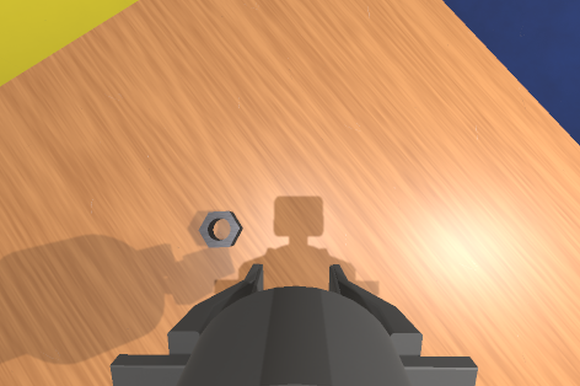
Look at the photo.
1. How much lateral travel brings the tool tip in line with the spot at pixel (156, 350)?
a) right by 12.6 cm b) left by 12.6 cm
b) left by 12.6 cm
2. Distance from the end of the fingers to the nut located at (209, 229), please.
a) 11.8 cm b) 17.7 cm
a) 11.8 cm
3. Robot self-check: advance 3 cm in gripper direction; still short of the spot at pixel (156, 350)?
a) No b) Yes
b) Yes
